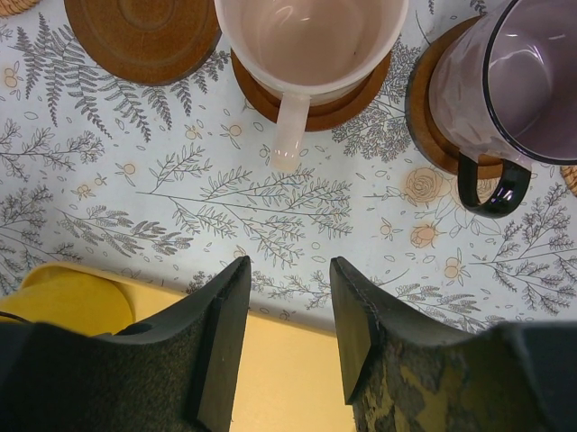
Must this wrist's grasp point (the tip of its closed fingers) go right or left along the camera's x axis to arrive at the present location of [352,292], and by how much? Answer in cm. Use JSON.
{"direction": "right", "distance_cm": 1.8}

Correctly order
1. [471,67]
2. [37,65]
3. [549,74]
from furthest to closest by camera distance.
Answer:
[37,65] > [549,74] > [471,67]

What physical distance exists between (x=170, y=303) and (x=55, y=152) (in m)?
0.148

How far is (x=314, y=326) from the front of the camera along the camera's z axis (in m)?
0.293

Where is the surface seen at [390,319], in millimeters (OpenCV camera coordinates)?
(22, 23, 80)

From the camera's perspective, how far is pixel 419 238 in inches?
10.77

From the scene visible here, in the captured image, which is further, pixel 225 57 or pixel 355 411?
pixel 225 57

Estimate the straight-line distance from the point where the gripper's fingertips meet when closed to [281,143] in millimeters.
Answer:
64

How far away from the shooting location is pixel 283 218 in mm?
274

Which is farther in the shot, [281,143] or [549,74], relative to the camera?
[549,74]

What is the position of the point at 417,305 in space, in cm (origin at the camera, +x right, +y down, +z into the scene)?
(10.2, 6.9, 28.5)

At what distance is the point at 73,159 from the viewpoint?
0.270 meters

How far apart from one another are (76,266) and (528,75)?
36.0 cm

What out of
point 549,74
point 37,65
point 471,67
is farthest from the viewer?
point 37,65

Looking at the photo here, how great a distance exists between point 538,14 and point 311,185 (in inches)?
6.62

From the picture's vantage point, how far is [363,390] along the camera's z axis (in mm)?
83

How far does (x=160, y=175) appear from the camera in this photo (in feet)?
0.888

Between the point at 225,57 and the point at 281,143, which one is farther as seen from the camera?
the point at 225,57

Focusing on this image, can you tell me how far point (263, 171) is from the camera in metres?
0.267

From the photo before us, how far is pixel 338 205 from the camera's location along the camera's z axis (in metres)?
0.271

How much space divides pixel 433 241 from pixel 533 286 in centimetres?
9.1

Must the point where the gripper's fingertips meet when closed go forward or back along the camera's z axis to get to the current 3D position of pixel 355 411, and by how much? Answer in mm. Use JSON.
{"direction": "back", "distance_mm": 54}

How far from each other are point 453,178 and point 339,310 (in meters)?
0.189

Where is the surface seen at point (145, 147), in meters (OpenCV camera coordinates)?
(-0.111, -0.055, 0.266)

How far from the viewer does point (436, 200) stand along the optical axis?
0.267 meters

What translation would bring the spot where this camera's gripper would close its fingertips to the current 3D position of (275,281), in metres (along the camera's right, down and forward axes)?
(-0.012, 0.031, 0.136)

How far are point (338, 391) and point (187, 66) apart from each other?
284 millimetres
